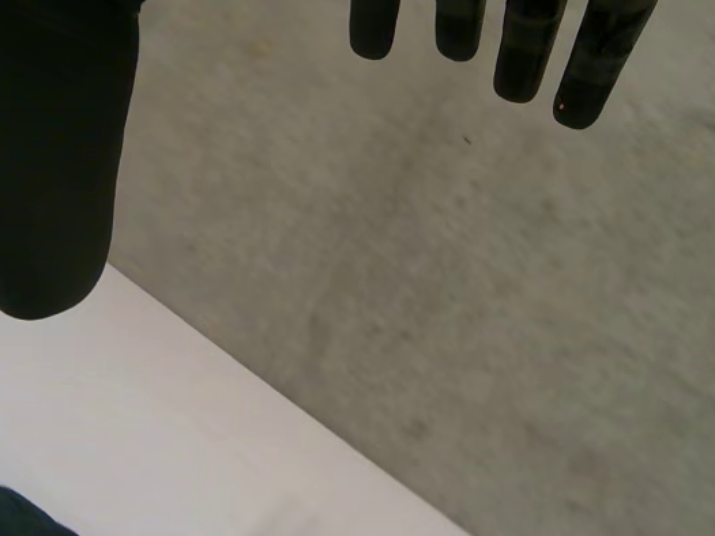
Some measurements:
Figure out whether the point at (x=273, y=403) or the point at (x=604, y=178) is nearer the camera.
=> The point at (x=604, y=178) is in front.
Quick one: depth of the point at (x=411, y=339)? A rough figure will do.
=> Its depth is about 711 mm.
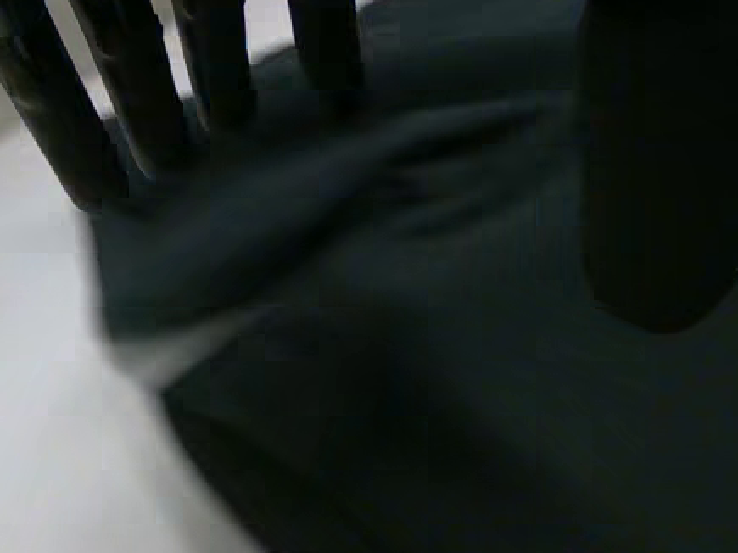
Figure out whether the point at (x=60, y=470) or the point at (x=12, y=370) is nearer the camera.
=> The point at (x=60, y=470) is in front.
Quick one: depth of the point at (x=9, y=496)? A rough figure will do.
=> Its depth is about 256 mm.
